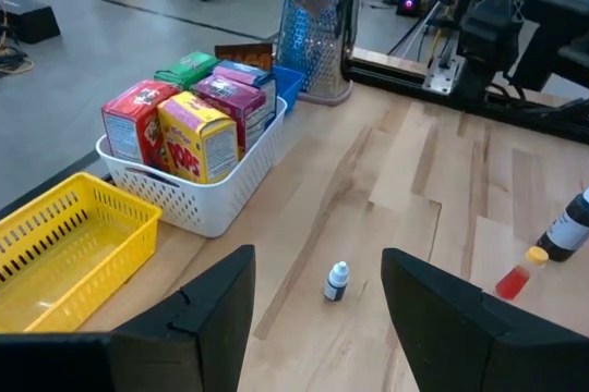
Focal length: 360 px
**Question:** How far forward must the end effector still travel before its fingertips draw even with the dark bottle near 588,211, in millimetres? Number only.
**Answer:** 233

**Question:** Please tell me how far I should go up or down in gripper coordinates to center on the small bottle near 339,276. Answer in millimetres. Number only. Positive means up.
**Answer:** -119

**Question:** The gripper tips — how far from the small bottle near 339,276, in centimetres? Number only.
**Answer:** 22.0

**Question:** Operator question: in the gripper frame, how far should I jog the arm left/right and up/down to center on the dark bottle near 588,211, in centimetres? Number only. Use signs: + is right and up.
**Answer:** 29.3, -7.7

